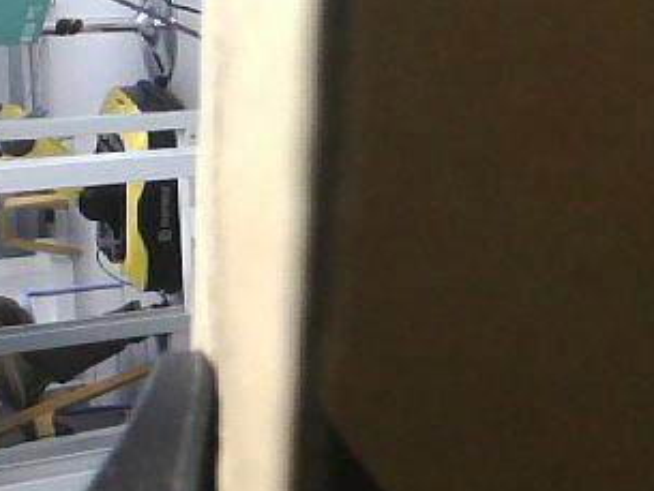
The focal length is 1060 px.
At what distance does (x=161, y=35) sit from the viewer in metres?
3.885

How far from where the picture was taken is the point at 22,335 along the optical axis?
3.159m

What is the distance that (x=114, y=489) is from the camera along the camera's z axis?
0.088m

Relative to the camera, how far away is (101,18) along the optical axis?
13.360ft

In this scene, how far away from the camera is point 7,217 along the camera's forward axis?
5798mm

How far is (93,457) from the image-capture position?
7.582 feet

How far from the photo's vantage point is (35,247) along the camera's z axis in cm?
564.7
